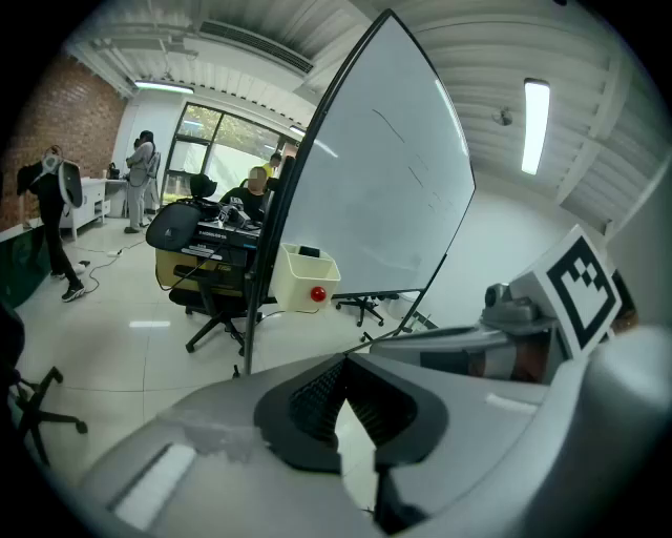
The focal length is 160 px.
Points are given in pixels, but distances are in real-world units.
the point at (293, 288) / the point at (225, 285) distance: 73.7 centimetres.
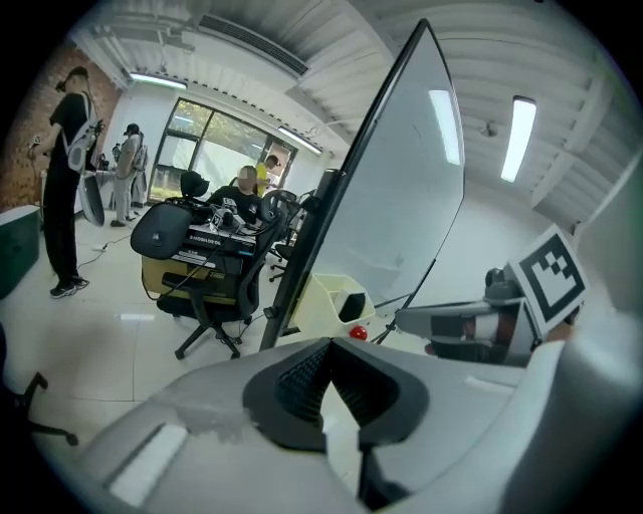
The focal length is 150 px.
the point at (202, 145) / the point at (402, 311) distance: 429.4 centimetres.
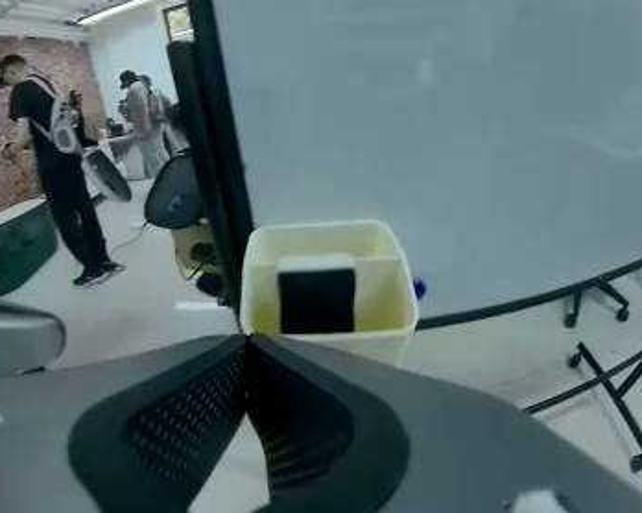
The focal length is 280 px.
the point at (364, 41) / the point at (224, 325) distance: 142.2 centimetres.
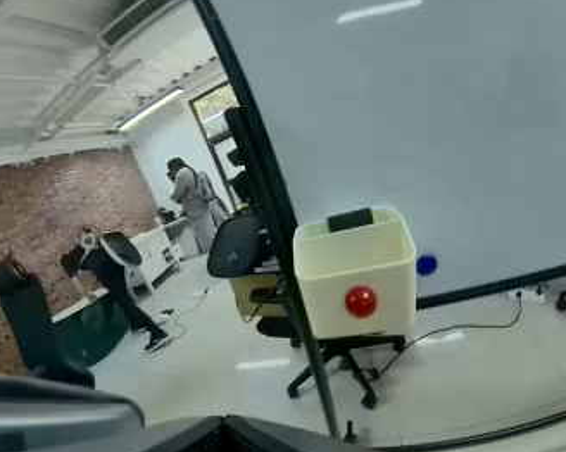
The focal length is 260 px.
the point at (4, 416) / the point at (309, 282) distance: 24.2 centimetres.
